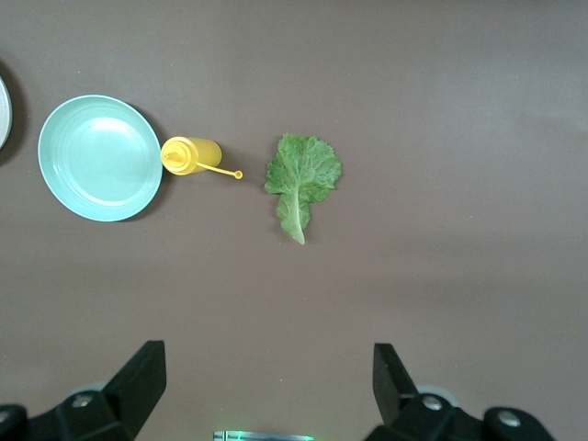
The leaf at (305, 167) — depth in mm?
566 mm
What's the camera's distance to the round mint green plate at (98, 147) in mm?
574 mm
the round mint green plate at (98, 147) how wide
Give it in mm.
198 mm
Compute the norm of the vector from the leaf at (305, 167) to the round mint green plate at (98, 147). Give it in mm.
338 mm
